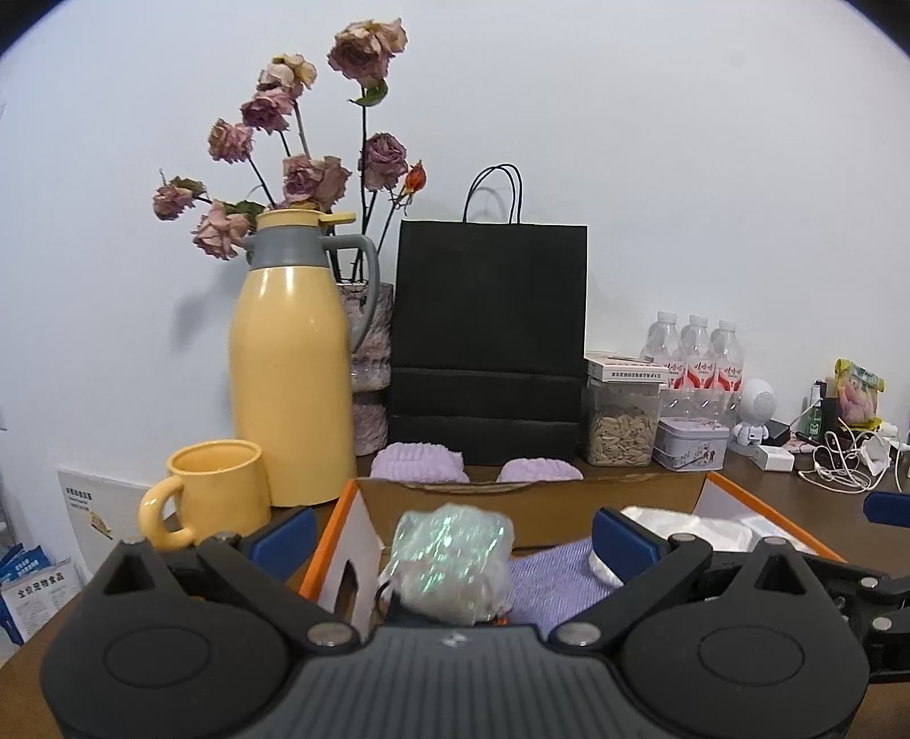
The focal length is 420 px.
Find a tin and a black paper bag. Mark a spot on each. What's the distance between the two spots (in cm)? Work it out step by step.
Tin: pixel (691, 443), depth ≈ 53.4 cm
Black paper bag: pixel (489, 341), depth ≈ 54.6 cm
Offset across the image ≈ 32.1 cm
Depth offset = 54.6 - 53.4 = 1.2 cm
Straight-line distance = sqrt(offset across the image^2 + depth offset^2) = sqrt(32.1^2 + 1.2^2) = 32.1 cm
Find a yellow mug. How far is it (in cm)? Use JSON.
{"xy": [213, 494], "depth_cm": 31.3}
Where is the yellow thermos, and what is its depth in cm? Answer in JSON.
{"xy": [287, 364], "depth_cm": 39.1}
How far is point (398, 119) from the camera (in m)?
0.572
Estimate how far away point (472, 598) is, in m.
0.189
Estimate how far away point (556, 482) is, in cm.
33.8
